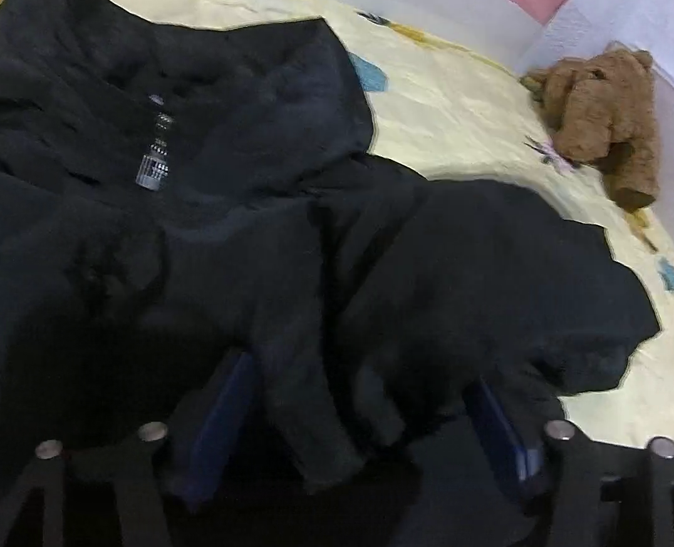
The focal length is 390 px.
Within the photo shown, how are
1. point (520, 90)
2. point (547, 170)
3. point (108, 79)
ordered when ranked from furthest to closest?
point (520, 90) > point (547, 170) > point (108, 79)

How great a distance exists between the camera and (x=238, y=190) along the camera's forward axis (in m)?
0.21

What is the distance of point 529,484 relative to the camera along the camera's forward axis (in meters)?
0.06

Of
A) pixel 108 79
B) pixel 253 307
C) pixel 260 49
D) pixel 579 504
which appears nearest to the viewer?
pixel 579 504

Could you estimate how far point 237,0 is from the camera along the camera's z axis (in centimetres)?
45.5

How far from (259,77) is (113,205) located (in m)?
0.13

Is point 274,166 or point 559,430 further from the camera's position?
point 274,166

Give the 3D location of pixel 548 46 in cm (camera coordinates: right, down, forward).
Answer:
(55.5, -59.8, 77.8)

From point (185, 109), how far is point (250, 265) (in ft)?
0.36

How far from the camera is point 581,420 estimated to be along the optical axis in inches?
10.23

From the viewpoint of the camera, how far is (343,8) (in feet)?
1.88

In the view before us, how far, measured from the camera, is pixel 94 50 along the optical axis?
0.18 meters

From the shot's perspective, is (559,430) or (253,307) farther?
(253,307)

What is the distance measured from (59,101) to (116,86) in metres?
0.04

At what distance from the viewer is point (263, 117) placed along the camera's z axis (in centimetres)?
22.5

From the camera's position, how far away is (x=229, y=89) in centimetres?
22.2

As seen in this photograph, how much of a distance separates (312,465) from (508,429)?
0.09 metres

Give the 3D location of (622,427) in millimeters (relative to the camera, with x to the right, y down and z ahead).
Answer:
(273, 155, 277)

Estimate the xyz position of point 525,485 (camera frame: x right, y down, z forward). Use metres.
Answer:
(0.036, 0.042, 0.061)

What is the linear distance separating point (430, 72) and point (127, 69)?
0.54 metres

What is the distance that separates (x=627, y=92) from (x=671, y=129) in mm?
360

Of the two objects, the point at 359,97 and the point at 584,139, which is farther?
the point at 584,139

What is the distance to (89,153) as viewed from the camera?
0.555 feet
